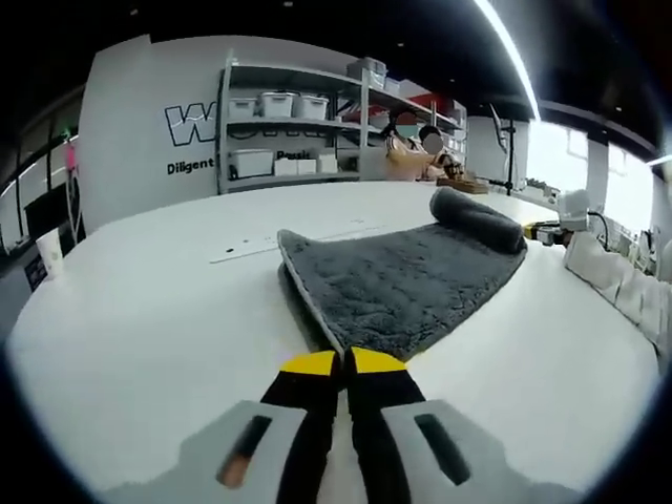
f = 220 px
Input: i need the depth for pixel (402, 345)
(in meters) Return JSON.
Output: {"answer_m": 0.124}
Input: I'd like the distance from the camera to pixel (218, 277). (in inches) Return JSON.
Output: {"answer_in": 8.3}
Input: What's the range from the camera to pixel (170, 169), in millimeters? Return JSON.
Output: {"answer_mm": 1696}
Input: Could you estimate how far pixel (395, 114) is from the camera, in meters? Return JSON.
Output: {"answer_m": 1.438}
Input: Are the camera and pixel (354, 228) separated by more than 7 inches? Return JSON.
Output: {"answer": true}
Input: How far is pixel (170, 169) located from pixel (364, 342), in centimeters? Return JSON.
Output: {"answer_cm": 254.9}
